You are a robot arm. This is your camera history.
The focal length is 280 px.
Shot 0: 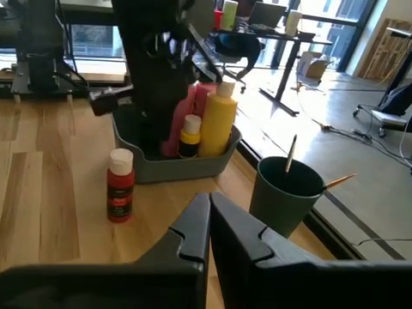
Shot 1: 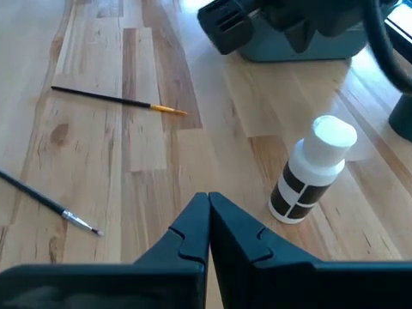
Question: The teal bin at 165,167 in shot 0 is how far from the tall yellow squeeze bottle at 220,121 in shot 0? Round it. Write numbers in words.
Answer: eleven centimetres

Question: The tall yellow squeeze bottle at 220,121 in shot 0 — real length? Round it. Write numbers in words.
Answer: twelve centimetres

